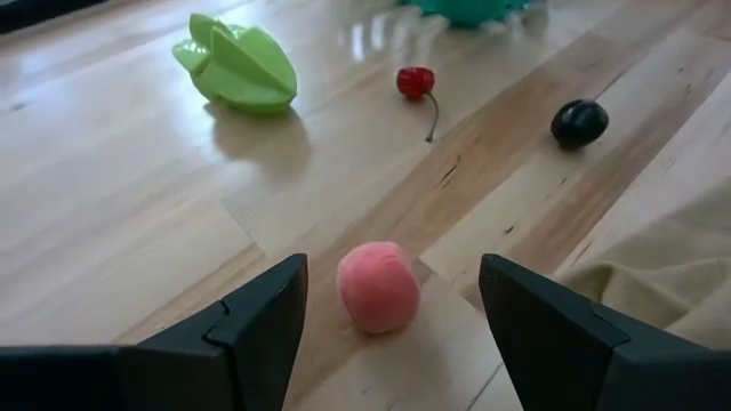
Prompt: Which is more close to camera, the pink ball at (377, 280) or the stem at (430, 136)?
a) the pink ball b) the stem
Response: a

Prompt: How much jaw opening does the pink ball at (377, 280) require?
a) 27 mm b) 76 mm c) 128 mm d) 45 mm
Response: a

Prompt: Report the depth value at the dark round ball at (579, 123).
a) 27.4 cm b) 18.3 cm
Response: b

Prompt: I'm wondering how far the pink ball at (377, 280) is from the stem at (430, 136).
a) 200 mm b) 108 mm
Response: b

